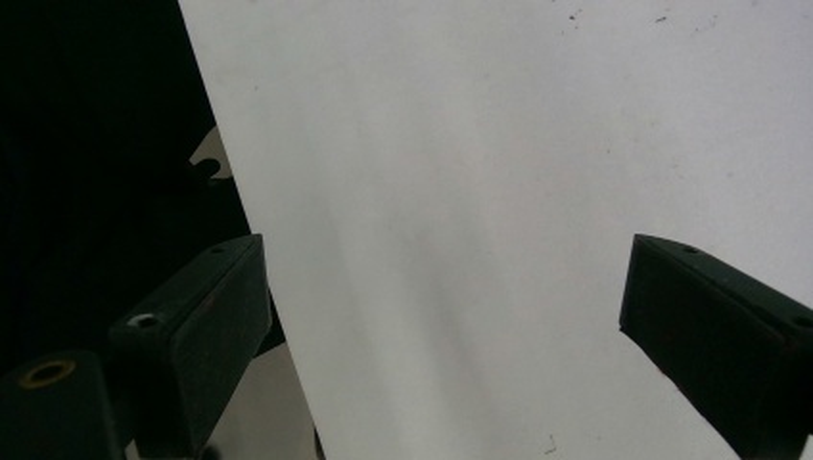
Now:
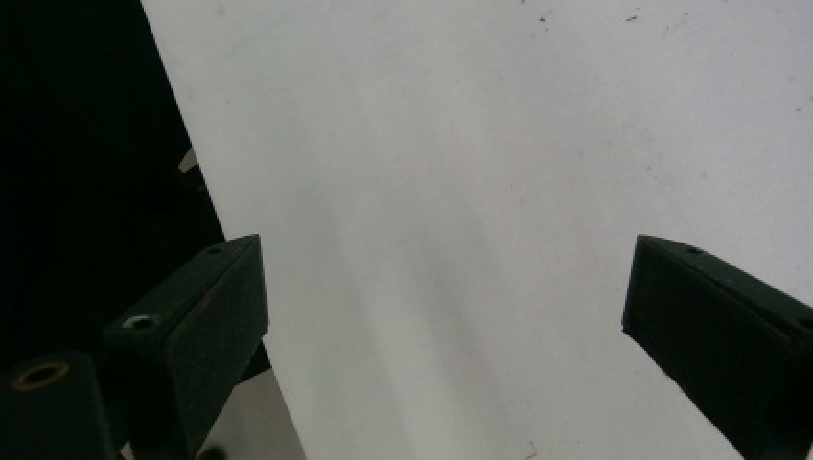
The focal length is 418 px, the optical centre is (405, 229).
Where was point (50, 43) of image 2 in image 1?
[75, 28]
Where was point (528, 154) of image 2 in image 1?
[555, 148]
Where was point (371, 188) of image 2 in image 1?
[396, 177]
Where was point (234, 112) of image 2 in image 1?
[262, 97]
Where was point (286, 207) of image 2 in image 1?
[310, 193]
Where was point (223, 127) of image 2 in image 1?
[250, 111]
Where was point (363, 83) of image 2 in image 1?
[392, 73]
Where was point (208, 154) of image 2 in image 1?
[233, 137]
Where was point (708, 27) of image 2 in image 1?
[738, 30]
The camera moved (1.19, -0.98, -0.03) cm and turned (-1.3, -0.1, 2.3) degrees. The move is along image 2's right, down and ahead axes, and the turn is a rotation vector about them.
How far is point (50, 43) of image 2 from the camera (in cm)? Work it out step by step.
Same point in image 1: (75, 28)
Lens distortion: small
Without the rotation = (75, 28) rotated by (1.3, 0.1, -2.3) degrees = (65, 30)
Shift in x = 65 - 50 = 15 px
Pixels from centre = 65 - 405 = -340 px
Depth = (focal length * move right - pixels from centre * move ahead) / shift = (418 * 1.19 - (-340) * (-0.03)) / 15 = (497.42 - 10.2) / 15 = 487.22 / 15 = 32.5 cm
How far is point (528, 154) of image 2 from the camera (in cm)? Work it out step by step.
Same point in image 1: (555, 148)
Lens distortion: small
Without the rotation = (555, 148) rotated by (1.3, 0.1, -2.3) degrees = (553, 132)
Shift in x = 553 - 528 = 25 px
Pixels from centre = 553 - 405 = 148 px
Depth = (focal length * move right - pixels from centre * move ahead) / shift = (418 * 1.19 - 148 * (-0.03)) / 25 = (497.42 - (-4.44)) / 25 = 501.86 / 25 = 20.1 cm
